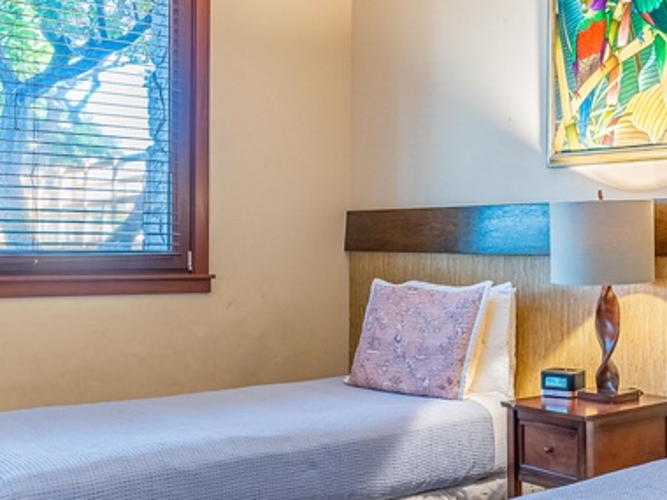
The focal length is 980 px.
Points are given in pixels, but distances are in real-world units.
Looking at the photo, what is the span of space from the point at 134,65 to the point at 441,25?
121 cm

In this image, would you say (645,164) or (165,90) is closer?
(645,164)

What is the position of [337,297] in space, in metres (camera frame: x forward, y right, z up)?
(4.45, 0.03, -0.22)

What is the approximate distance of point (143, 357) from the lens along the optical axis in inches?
153

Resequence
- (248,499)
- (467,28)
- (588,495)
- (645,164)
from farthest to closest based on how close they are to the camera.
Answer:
(467,28) → (645,164) → (248,499) → (588,495)

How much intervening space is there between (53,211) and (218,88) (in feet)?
2.81

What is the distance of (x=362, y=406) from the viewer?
315cm

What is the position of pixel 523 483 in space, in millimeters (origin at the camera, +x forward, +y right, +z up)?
(2967, 595, -729)

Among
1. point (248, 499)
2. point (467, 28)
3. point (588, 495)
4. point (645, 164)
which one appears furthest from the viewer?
point (467, 28)

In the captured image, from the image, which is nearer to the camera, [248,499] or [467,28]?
[248,499]

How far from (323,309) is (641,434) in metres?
1.85

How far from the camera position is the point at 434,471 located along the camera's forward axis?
9.80 ft

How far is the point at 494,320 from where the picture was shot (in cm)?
345

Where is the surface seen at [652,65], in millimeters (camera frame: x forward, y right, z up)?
(3098, 1015, 582)

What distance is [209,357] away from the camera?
160 inches

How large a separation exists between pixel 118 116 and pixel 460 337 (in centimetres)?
159

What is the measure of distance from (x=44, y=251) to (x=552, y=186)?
6.13ft

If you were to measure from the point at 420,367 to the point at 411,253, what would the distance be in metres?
0.81

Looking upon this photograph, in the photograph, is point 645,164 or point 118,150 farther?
point 118,150

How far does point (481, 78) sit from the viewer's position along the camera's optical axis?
3.77m

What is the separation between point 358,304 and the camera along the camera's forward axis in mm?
4393

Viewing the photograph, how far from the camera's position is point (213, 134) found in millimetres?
4092

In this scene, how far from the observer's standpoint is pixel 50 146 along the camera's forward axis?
3.72 metres
